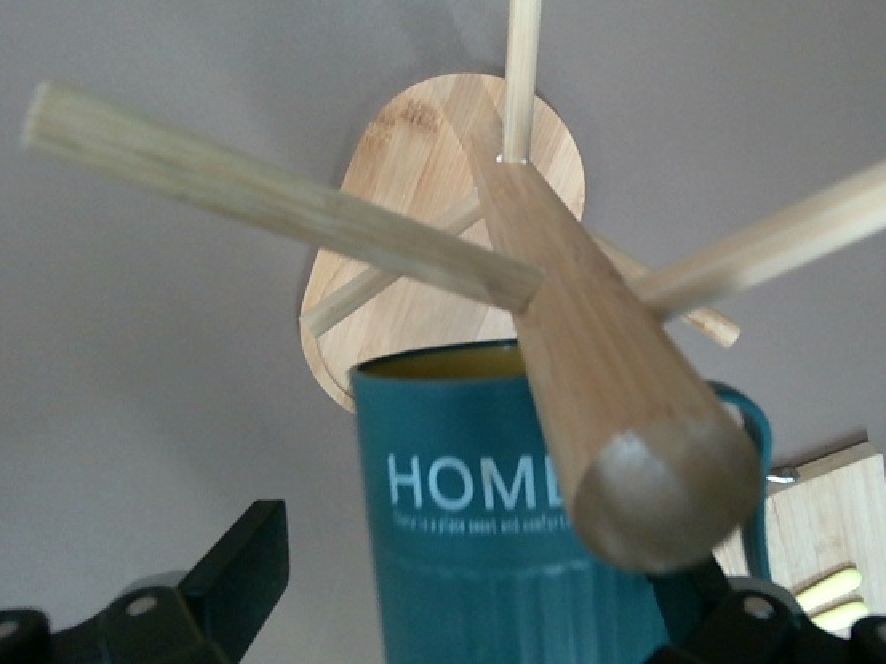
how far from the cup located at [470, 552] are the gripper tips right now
1.5 inches
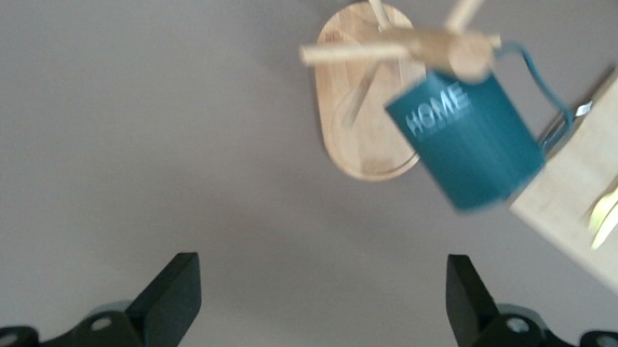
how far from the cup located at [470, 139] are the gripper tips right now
5.8 inches
